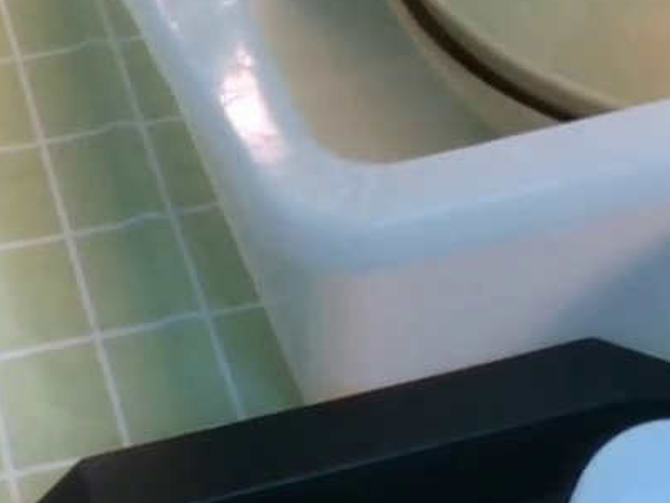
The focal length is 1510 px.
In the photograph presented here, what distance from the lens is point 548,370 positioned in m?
0.493

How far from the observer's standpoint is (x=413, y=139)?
0.599 meters

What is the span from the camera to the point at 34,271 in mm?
554

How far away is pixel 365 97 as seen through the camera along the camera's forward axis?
24.17 inches

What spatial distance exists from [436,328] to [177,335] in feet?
0.357

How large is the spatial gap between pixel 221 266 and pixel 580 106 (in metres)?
0.148

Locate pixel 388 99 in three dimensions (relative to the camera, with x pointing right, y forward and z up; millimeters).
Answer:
(21, 614, 61)

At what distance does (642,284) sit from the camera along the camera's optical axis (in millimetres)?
490

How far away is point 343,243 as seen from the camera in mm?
394

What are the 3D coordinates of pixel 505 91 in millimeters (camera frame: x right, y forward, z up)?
(56, 512, 53)

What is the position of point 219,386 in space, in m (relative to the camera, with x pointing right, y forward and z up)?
(-0.040, 0.524, -0.047)

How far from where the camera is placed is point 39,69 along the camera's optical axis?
622 mm

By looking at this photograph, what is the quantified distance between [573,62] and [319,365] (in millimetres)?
185

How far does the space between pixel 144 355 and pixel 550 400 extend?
0.470ft

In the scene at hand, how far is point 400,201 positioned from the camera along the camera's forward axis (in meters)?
0.392

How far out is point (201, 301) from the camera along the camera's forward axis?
0.549 meters
